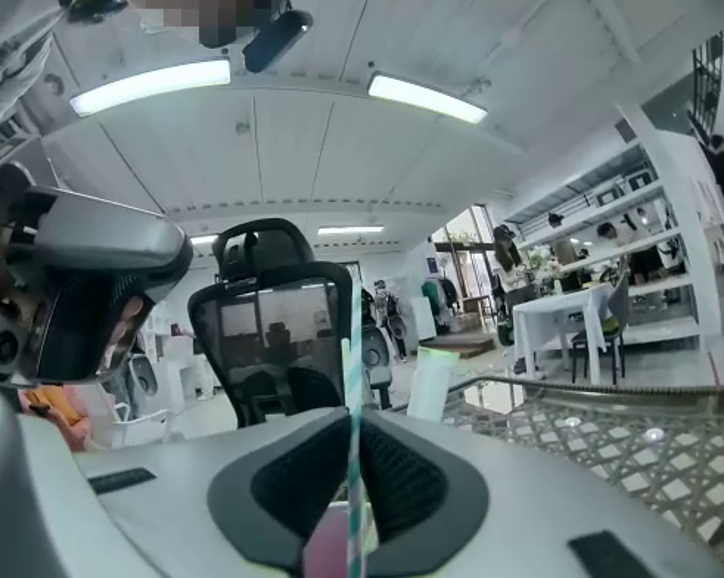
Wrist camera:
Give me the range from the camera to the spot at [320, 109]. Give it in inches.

It's 62.5 inches away.

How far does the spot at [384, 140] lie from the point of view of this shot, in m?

About 2.078 meters from the camera.

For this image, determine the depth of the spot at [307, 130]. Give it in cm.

Approximately 178.2 centimeters.

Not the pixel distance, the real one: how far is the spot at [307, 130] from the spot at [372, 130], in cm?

Best guess: 62.5 centimeters.

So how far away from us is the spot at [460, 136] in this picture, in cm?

Roughly 209.0 centimeters.

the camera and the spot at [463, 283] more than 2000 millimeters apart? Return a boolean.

true

